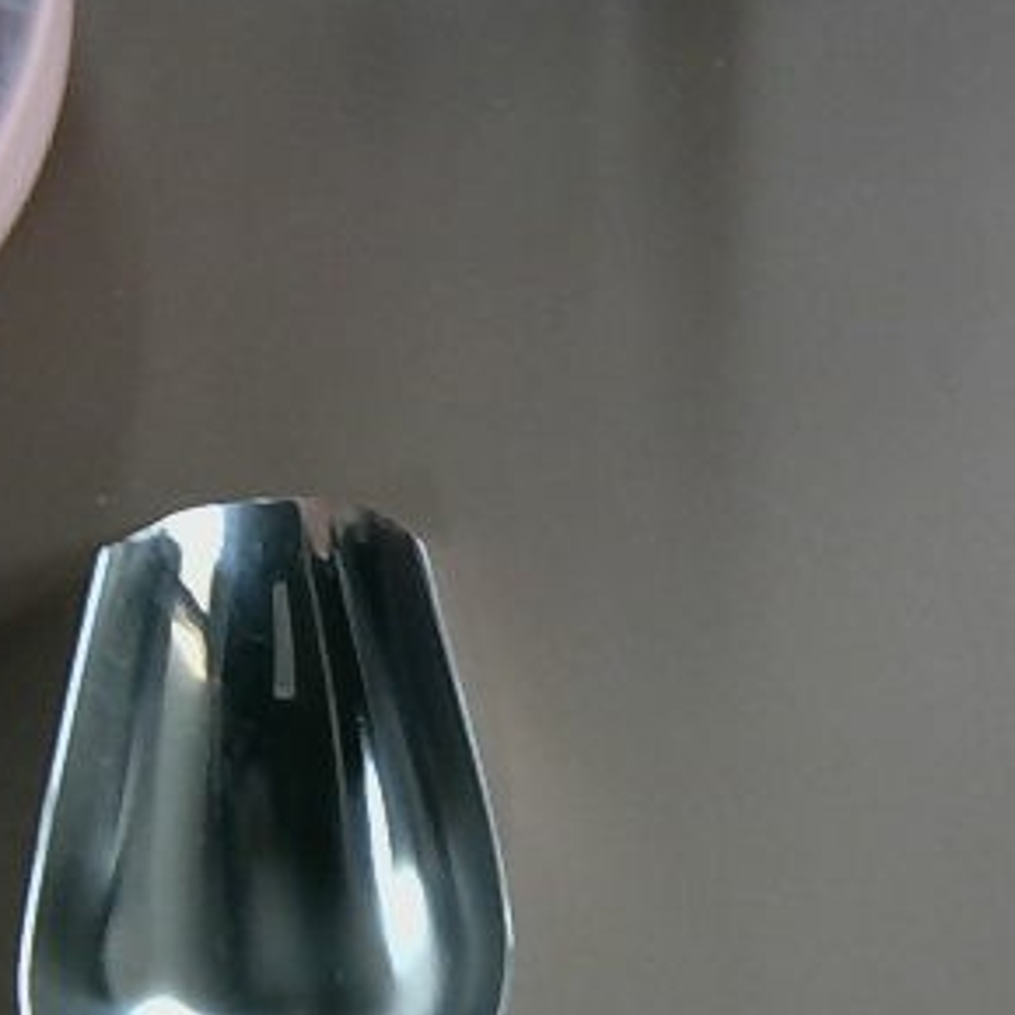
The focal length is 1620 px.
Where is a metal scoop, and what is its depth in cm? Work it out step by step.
Position in the image: (264, 957)
Endpoints: (30, 908), (501, 994)
Span in the image = √((501 - 30)² + (994 - 908)²) = 479 px
Real span ≈ 9.6 cm
Depth = focal length × real span / span in the image = 1620 × 9.6 / 479 = 32.5 cm
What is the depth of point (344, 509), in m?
0.35
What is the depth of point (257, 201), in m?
0.37
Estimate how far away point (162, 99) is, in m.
0.37
